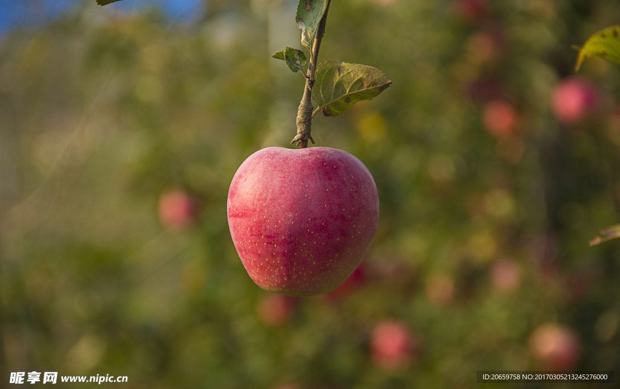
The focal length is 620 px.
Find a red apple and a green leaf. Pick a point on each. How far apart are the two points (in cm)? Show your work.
Red apple: at (302, 217), depth: about 31.5 cm
Green leaf: at (345, 85), depth: about 31.0 cm
Difference across the image: about 7.0 cm
Depth difference = 31.5 - 31.0 = 0.5 cm
Straight-line distance = sqrt(difference across the image^2 + depth difference^2) = sqrt(7.0^2 + 0.5^2) = 7.0 cm
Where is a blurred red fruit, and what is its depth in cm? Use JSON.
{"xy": [554, 346], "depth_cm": 92.4}
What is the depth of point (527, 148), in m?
1.122
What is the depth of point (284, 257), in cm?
32.3
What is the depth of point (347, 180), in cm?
32.0
